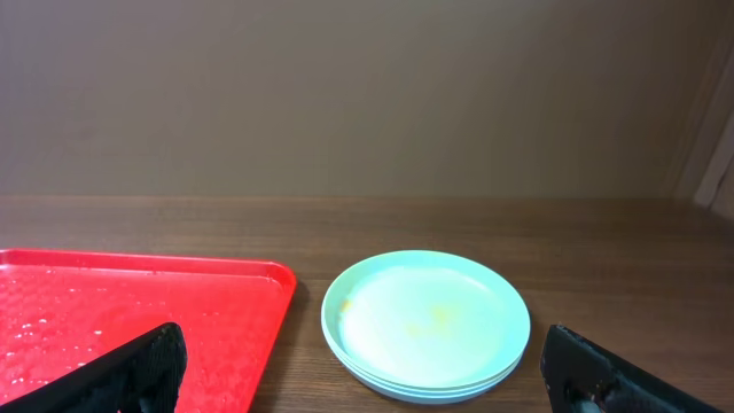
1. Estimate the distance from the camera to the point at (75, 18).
521 mm
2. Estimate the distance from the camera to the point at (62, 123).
586 mm
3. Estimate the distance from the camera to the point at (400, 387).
272 mm
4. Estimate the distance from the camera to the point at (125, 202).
607 mm
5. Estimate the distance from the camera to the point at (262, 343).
332 mm
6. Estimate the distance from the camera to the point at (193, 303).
379 mm
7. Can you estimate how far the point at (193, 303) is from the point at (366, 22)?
418 mm
